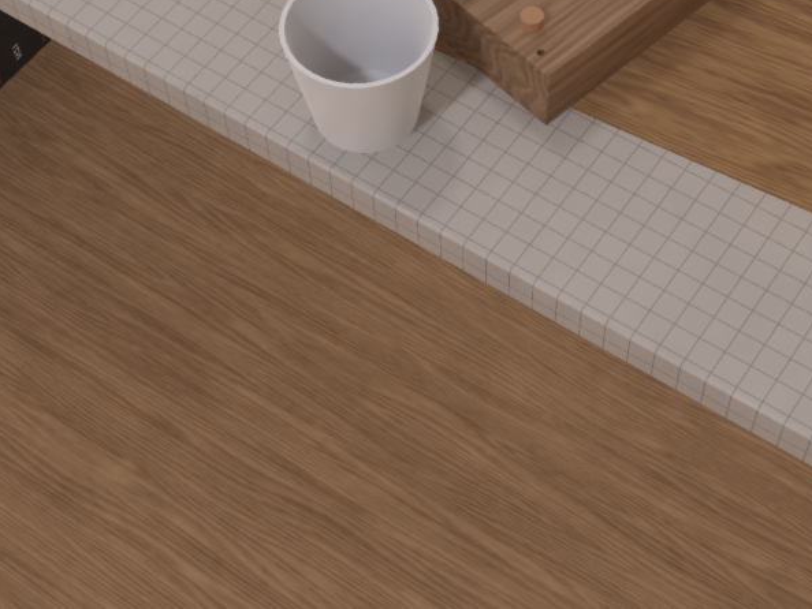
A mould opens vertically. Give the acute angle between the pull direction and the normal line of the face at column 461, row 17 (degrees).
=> 89
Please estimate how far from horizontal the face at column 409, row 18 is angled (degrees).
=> 80
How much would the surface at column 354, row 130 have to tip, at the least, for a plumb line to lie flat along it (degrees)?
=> 10
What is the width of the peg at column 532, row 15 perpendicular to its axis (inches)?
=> 0.5
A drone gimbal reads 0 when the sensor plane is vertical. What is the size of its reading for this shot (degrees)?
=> 59
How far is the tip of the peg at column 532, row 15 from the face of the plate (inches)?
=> 0.3
